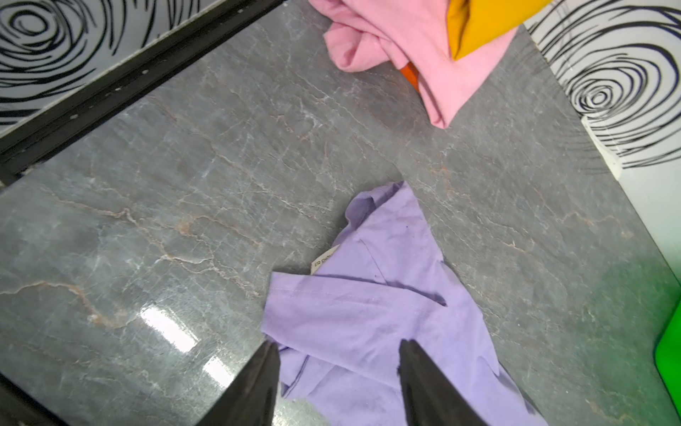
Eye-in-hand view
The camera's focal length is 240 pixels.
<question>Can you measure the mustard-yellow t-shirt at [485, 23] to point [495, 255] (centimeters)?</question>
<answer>Around 26.0 cm, point to point.</answer>
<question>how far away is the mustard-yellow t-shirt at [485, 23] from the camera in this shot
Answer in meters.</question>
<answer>Approximately 0.231 m.</answer>
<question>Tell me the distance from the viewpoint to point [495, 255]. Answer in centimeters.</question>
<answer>The depth is 33.3 cm.</answer>
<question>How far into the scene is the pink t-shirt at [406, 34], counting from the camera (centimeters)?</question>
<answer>23.6 cm.</answer>
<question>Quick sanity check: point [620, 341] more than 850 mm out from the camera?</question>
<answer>no</answer>
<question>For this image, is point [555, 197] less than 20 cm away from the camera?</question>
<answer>no</answer>
